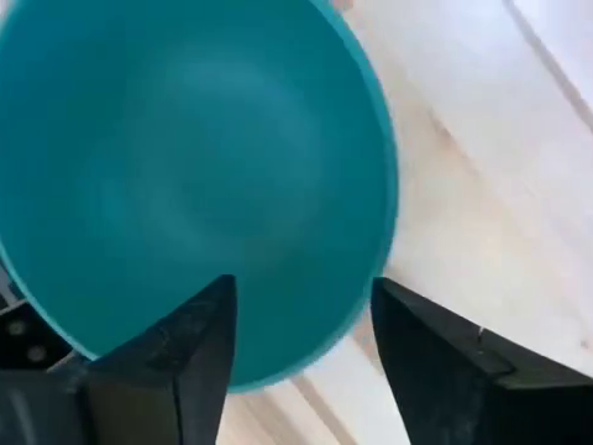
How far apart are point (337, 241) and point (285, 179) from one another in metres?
0.04

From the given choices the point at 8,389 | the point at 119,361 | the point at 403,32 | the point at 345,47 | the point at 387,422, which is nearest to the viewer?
the point at 8,389

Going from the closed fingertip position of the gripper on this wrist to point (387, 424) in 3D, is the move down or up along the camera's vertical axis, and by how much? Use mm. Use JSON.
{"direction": "down", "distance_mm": 79}

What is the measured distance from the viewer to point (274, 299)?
0.15 m

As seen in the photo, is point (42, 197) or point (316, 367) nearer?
point (42, 197)

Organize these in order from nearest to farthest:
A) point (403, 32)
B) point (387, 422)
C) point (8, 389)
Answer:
point (8, 389) < point (403, 32) < point (387, 422)

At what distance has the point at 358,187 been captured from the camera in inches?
5.34

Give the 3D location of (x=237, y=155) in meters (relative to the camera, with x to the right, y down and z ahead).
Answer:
(-0.025, -0.028, 0.165)

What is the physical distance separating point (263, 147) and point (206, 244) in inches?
1.94

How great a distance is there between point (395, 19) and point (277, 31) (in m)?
0.06

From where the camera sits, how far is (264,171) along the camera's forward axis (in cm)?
16.4

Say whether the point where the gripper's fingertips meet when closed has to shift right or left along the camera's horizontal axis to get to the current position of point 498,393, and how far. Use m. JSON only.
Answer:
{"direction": "right", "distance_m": 0.026}

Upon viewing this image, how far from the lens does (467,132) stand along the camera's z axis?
0.525 ft

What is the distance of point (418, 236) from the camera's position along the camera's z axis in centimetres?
17.3

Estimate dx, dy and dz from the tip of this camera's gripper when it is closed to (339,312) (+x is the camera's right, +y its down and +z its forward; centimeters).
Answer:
(1.0, 0.8, 1.0)

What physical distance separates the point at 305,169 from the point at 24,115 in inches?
4.15

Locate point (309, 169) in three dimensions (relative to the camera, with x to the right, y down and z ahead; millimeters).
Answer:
(5, -21, 157)

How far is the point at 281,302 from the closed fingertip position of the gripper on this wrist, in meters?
0.04

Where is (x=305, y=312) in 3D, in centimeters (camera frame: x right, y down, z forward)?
(0.3, 3.0, 13.5)

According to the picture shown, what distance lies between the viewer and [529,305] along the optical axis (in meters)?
0.17

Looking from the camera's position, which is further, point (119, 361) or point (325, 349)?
point (325, 349)

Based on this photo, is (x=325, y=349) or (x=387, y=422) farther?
(x=387, y=422)

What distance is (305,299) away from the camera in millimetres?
140

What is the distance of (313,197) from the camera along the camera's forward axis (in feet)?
0.52

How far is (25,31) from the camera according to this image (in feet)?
0.40

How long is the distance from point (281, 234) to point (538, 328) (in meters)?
0.11
